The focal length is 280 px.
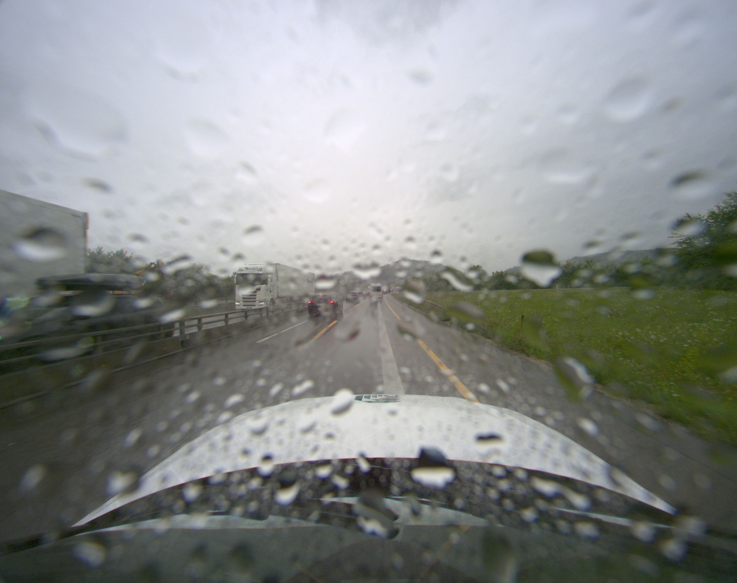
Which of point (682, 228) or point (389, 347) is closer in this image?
point (389, 347)

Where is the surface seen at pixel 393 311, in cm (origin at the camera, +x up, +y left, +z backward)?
(-153, -143, -1933)

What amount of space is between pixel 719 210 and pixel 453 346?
126 feet

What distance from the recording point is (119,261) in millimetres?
8979

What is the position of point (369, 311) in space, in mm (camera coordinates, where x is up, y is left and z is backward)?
(-3121, 592, -40511)

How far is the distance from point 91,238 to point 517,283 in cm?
6397

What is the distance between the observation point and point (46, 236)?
24.4 feet

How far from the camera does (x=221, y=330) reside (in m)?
9.37

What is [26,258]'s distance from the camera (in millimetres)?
7000

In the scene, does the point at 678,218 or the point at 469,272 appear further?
the point at 469,272

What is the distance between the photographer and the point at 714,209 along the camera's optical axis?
90.4ft

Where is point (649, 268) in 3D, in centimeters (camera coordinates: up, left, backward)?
(329, -4355, -4353)

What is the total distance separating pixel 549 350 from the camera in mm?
6642

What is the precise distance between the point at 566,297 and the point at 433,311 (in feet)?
42.2

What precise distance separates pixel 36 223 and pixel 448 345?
11284 millimetres

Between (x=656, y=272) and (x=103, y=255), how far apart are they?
63.2m

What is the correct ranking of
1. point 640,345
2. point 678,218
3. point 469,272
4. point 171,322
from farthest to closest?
point 469,272 → point 678,218 → point 640,345 → point 171,322

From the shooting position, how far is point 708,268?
26710 mm

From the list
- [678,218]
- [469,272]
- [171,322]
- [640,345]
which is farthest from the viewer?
[469,272]

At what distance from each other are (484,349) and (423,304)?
16.8 m

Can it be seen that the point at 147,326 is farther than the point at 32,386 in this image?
Yes

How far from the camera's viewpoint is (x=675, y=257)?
96.5ft

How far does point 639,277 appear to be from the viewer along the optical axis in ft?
145
